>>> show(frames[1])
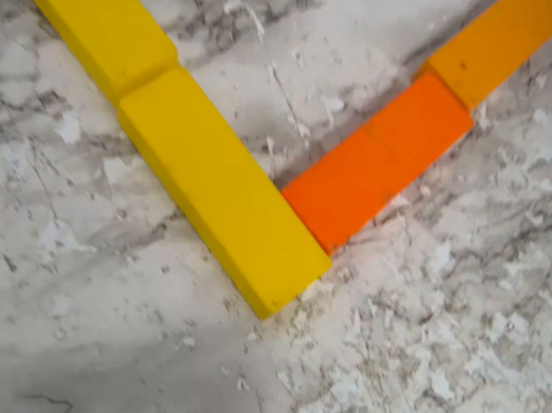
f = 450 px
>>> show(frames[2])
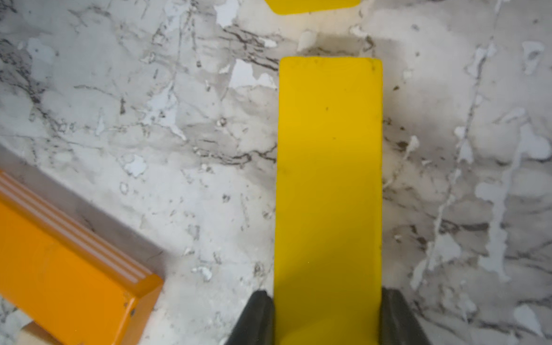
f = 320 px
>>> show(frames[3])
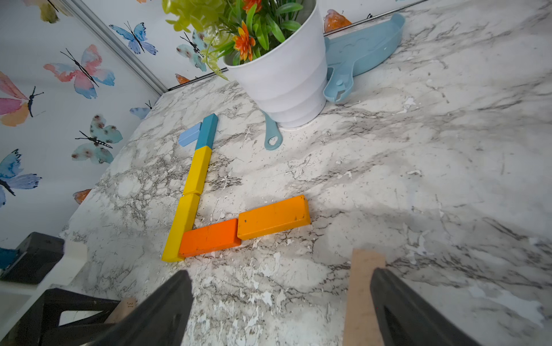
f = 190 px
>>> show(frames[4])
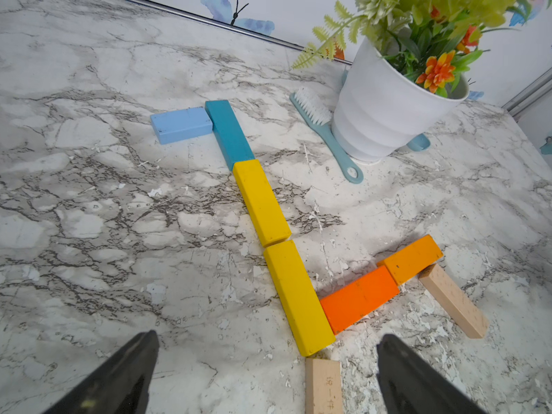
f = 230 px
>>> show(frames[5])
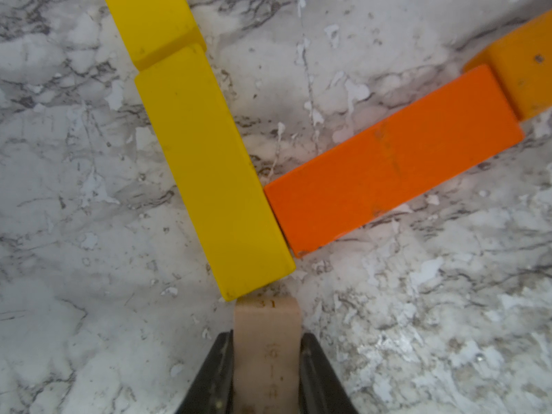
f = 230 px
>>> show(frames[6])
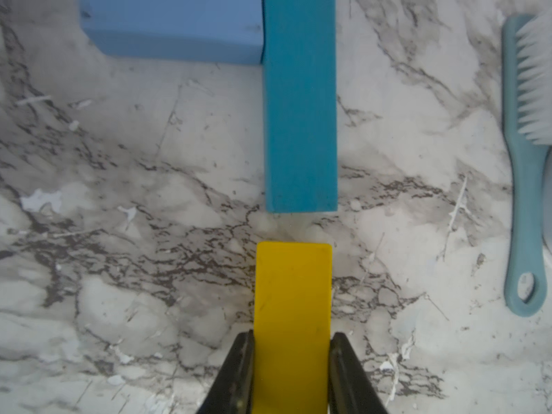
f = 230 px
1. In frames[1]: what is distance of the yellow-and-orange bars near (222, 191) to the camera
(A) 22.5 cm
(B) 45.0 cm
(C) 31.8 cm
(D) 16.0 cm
D
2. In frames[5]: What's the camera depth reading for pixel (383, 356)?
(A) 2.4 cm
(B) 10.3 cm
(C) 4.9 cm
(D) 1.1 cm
B
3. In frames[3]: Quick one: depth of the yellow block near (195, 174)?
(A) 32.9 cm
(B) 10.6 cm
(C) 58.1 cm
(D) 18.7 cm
A
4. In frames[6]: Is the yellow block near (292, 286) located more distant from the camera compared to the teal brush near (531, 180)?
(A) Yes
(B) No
B
